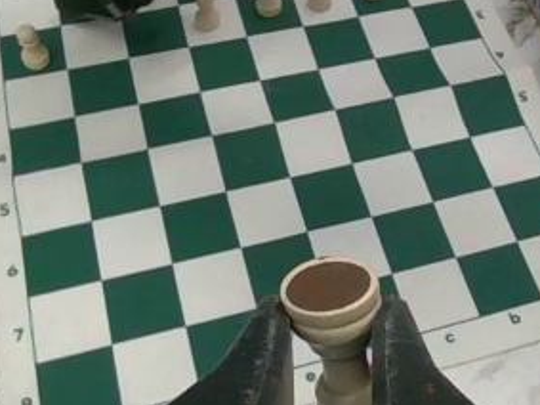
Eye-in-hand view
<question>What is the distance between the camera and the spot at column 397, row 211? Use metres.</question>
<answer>0.462 metres.</answer>
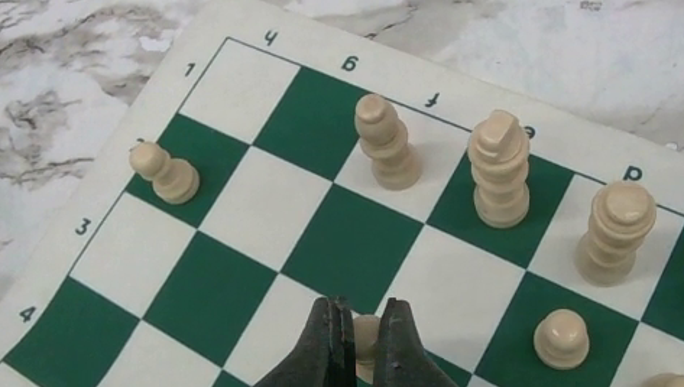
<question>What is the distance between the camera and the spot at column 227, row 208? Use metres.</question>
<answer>0.233 metres.</answer>
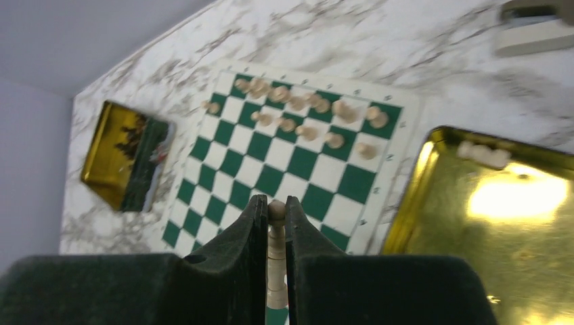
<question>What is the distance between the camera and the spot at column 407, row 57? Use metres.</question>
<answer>0.316 metres.</answer>
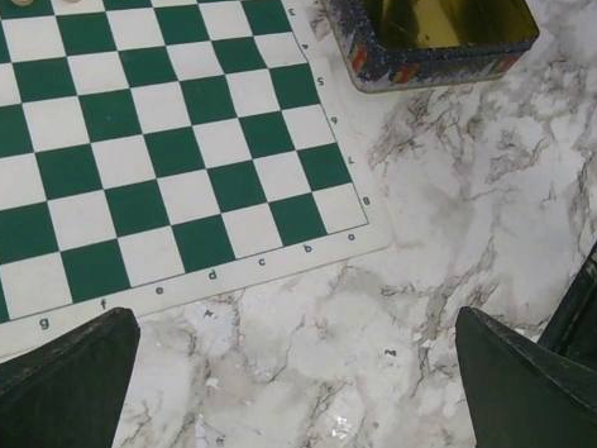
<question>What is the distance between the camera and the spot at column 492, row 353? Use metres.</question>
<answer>0.115 metres.</answer>
